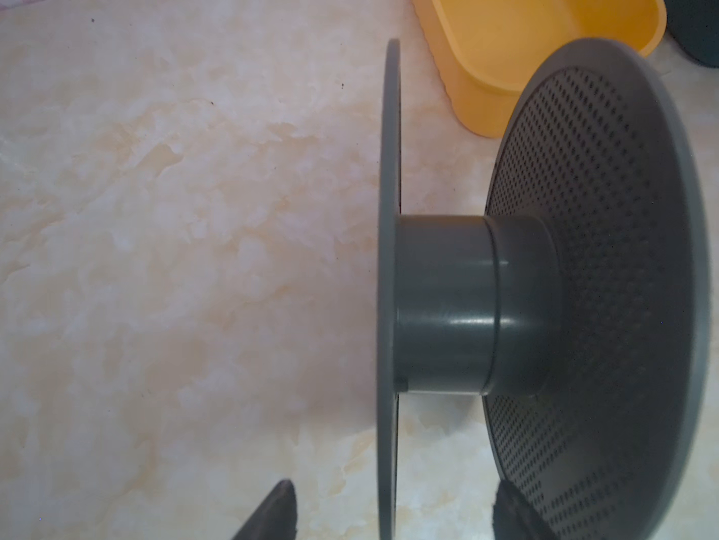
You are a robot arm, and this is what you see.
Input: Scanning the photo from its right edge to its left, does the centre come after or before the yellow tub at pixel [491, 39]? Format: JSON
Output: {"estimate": "after"}
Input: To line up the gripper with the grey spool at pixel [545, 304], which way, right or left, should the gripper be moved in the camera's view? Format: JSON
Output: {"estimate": "right"}
